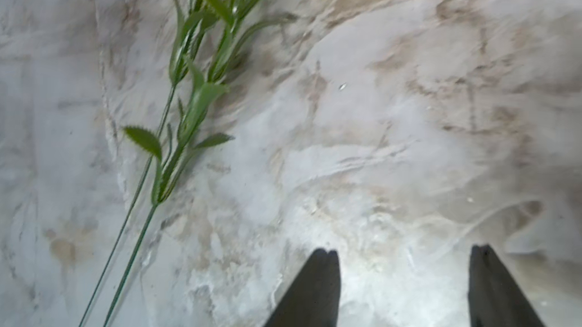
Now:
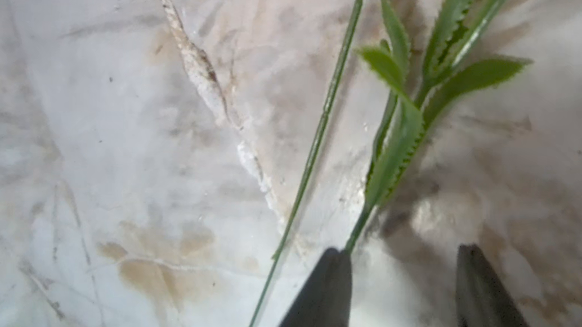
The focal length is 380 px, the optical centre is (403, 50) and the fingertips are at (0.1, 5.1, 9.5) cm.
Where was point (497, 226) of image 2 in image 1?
[211, 221]
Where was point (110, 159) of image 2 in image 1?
[60, 179]
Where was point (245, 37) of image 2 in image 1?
[132, 115]
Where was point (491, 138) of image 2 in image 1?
[216, 175]
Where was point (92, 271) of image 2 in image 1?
[36, 246]
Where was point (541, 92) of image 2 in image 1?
[236, 153]
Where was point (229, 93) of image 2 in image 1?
[120, 144]
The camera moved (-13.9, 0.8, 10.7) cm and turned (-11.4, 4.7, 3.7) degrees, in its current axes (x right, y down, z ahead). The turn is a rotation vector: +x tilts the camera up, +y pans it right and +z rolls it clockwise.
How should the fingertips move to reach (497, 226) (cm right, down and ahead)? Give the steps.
Same point in image 1: (211, 221)
Lens distortion: small
Corrected for the turn = (211, 221) rotated by (11.4, -4.7, -3.7) degrees = (194, 154)
Disparity in x = 194 − 497 = -303 px
Pixels from centre = 194 − 403 = -209 px
Depth = (focal length × move right − pixels from centre × move ahead) ÷ disparity = (380 × (-13.9) − (-209) × 10.7) ÷ (-303) = (-5282 − (-2236.3)) ÷ (-303) = -3045.7 ÷ (-303) = 10.1 cm
Right of the camera ≈ 2.5 cm
Down from the camera ≈ 4.3 cm
Offset = (right, down, depth) − fingertips = (2.5, 4.3, 10.1) − (0.1, 5.1, 9.5) = (2.4, -0.8, 0.6) cm
Would closing now pinch that exact spot? maybe
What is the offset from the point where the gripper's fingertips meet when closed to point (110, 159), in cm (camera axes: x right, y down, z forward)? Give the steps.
Same point in image 1: (60, 179)
Lens distortion: small
Corrected for the turn = (60, 179) rotated by (11.4, -4.7, -3.7) degrees = (27, 129)
Disparity in x = 27 − 110 = -83 px
Pixels from centre = 27 − 403 = -376 px
Depth = (focal length × move right − pixels from centre × move ahead) ÷ disparity = (380 × (-13.9) − (-376) × 10.7) ÷ (-83) = (-5282 − (-4023.2)) ÷ (-83) = -1258.8 ÷ (-83) = 15.2 cm
Right of the camera ≈ -11.8 cm
Down from the camera ≈ 4.1 cm
Offset = (right, down, depth) − fingertips = (-11.8, 4.1, 15.2) − (0.1, 5.1, 9.5) = (-11.9, -1.0, 5.7) cm
Would closing now pinch that exact spot? no
